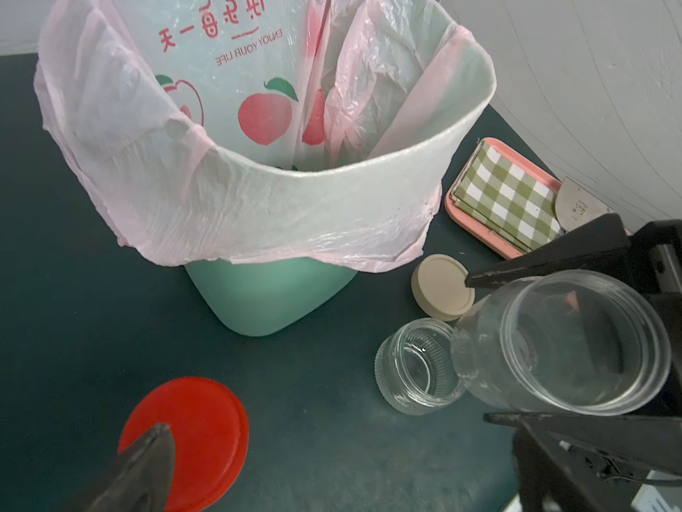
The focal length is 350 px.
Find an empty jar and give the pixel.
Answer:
[564, 345]

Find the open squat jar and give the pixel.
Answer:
(415, 365)

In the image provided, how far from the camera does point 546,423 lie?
0.502ft

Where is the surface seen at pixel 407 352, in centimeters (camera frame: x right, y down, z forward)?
(7.4, 10.1, 38.8)

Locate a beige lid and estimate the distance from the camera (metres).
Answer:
(441, 287), 0.430 metres

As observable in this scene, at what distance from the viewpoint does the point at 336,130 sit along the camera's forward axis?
32.3cm

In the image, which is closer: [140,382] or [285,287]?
[285,287]

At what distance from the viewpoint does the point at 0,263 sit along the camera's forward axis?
1.081 feet

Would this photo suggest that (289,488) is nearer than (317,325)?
Yes

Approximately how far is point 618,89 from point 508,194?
24.4 cm

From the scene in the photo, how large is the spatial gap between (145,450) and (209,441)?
0.425ft

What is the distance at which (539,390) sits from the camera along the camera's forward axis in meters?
0.148

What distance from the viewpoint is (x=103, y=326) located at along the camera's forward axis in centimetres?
32.9

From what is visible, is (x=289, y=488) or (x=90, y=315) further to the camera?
(x=90, y=315)

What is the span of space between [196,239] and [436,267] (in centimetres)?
33.1

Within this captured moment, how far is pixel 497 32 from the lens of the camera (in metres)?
0.685

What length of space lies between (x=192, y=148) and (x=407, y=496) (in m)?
0.341

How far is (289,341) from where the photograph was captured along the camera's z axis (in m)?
0.368

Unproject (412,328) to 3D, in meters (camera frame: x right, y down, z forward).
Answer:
(0.071, 0.068, 0.347)

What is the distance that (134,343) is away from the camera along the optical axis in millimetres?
329
